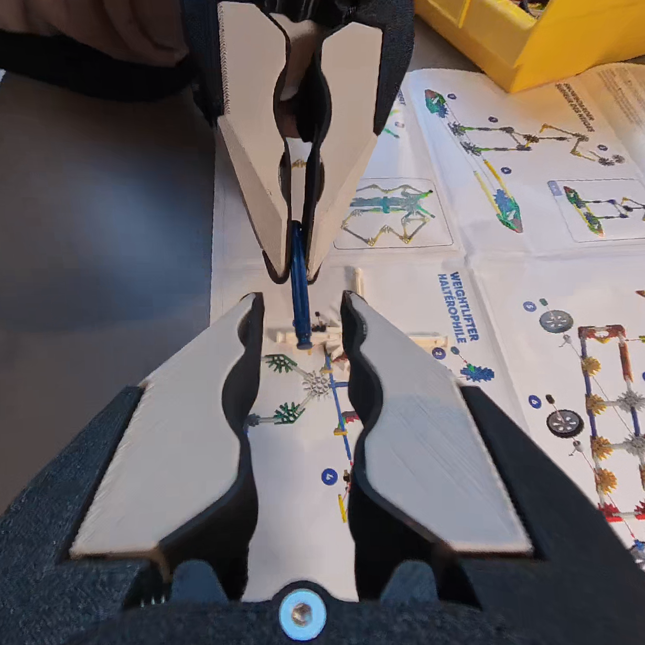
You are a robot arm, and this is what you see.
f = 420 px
The nearer to the camera, of the surface at (8, 380) and the surface at (109, 637), is the surface at (109, 637).
The z-distance from the camera to the surface at (459, 636) is 49mm.
The depth of the surface at (520, 117) is 325mm.
Taking depth into account, the surface at (474, 148) and the surface at (8, 380) are 309mm apart.
The surface at (17, 350) lies at roughly 193mm from the camera.
